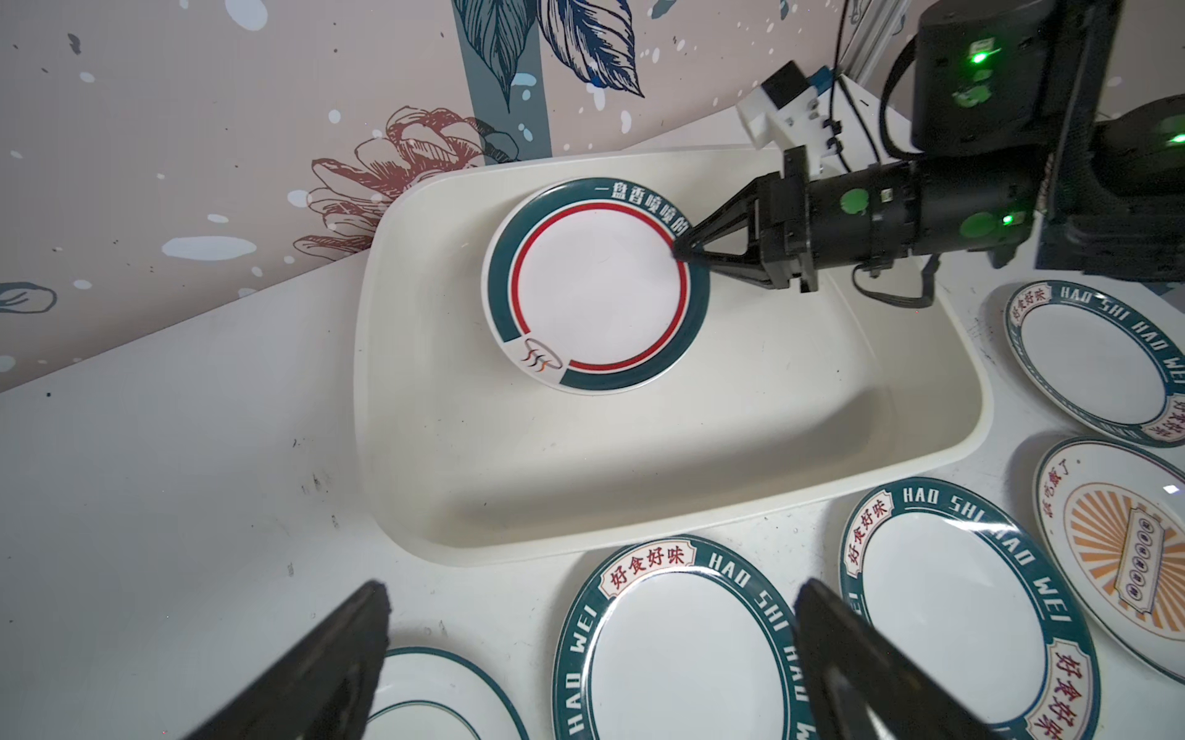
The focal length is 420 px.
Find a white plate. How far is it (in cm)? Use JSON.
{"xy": [596, 285], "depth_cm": 35.5}
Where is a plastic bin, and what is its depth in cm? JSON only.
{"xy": [640, 461], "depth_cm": 36.1}
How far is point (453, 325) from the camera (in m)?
0.410
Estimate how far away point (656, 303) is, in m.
0.349
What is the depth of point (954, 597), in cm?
32.2
